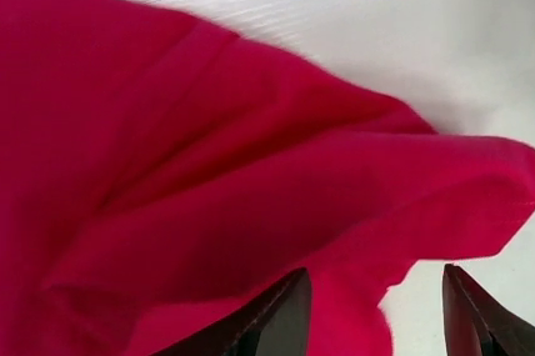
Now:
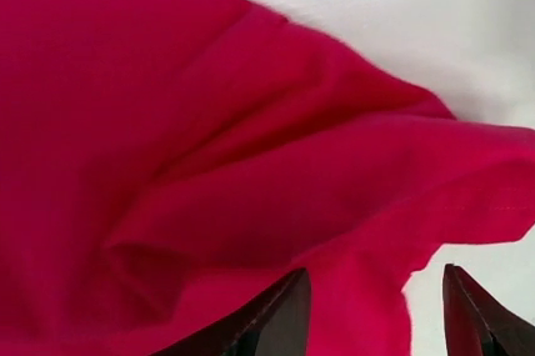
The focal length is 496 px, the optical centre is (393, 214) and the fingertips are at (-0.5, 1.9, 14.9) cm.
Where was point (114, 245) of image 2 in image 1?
[54, 285]
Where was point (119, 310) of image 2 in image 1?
[67, 349]
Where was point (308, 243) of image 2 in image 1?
[275, 266]
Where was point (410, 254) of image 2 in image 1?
[385, 270]
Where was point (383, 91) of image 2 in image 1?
[349, 104]
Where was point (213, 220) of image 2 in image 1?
[163, 252]
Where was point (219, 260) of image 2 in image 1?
[173, 291]
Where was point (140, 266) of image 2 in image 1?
[88, 303]
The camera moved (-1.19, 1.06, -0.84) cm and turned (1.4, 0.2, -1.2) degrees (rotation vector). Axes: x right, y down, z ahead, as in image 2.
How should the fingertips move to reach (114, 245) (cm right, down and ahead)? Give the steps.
Same point in image 1: (54, 285)
Lens distortion: small
Without the rotation = (54, 285) rotated by (-1.4, -0.2, 1.2) degrees = (49, 290)
Parallax in x = 49 - 114 = -65 px
Pixels from centre = 49 - 393 = -344 px
Depth = (focal length × move right - pixels from centre × move ahead) / parallax = (496 × (-1.19) - (-344) × (-0.84)) / (-65) = (-590.24 - 288.96) / (-65) = -879.2 / (-65) = 13.5 cm
Right of the camera = (x - centre x) × depth / focal length = (114 - 393) × 13.5 / 496 = -7.6 cm
Down from the camera = (y - centre y) × depth / focal length = (245 - 214) × 13.5 / 496 = 0.8 cm
Offset = (right, down, depth) - fingertips = (-7.6, 0.8, 13.5) - (-0.5, 1.9, 14.9) = (-7.1, -1.1, -1.4) cm
Between the fingers? no
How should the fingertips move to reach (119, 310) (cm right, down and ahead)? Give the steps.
Same point in image 1: (67, 349)
Lens distortion: small
Without the rotation = (67, 349) rotated by (-1.4, -0.2, 1.2) degrees = (59, 355)
Parallax in x = 59 - 119 = -60 px
Pixels from centre = 59 - 393 = -334 px
Depth = (focal length × move right - pixels from centre × move ahead) / parallax = (496 × (-1.19) - (-334) × (-0.84)) / (-60) = (-590.24 - 280.56) / (-60) = -870.8 / (-60) = 14.5 cm
Right of the camera = (x - centre x) × depth / focal length = (119 - 393) × 14.5 / 496 = -8.0 cm
Down from the camera = (y - centre y) × depth / focal length = (310 - 214) × 14.5 / 496 = 2.8 cm
Offset = (right, down, depth) - fingertips = (-8.0, 2.8, 14.5) - (-0.5, 1.9, 14.9) = (-7.5, 0.9, -0.4) cm
Between the fingers? no
